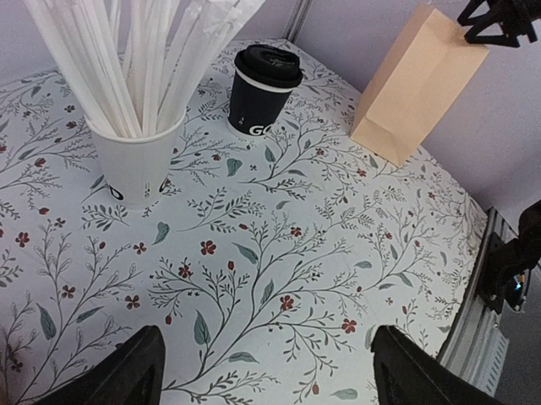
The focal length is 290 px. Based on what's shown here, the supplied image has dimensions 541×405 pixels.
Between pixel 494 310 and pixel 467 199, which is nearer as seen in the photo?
pixel 494 310

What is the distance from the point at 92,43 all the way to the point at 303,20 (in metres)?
0.75

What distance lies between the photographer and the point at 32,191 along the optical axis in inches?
9.68

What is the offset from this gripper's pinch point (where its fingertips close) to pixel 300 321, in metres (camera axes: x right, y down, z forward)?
(0.031, 0.069, 0.170)

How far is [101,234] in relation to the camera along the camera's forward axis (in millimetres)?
251

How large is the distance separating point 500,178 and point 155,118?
2.336 feet

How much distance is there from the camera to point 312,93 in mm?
559

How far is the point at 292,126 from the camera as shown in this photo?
45.8cm

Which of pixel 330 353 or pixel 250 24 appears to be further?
pixel 250 24

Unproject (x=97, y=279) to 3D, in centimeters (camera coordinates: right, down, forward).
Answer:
(-15.6, 7.4, 22.5)

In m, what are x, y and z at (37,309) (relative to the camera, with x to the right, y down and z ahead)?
(-0.204, 0.098, 0.185)

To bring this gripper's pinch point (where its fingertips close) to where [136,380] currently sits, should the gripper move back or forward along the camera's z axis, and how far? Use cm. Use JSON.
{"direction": "back", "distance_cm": 2.3}

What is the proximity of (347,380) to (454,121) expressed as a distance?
59.7 cm

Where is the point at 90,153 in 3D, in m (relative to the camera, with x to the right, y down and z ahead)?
(-0.217, -0.055, 0.303)

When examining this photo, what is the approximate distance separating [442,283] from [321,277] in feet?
0.67

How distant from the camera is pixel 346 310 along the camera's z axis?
285mm

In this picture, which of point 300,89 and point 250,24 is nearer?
point 300,89

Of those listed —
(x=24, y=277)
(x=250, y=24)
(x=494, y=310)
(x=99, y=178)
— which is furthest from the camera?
(x=250, y=24)

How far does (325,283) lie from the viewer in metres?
0.30

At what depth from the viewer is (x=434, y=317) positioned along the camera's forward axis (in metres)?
0.31

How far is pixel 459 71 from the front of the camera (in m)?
0.34

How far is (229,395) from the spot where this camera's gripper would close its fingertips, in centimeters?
16.0

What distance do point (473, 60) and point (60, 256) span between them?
0.57 m

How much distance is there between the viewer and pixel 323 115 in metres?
0.52

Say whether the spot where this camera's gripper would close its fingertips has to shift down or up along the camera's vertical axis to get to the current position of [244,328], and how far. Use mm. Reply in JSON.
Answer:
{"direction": "down", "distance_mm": 67}

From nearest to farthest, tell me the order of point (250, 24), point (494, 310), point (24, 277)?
1. point (24, 277)
2. point (494, 310)
3. point (250, 24)

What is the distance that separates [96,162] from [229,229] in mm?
179
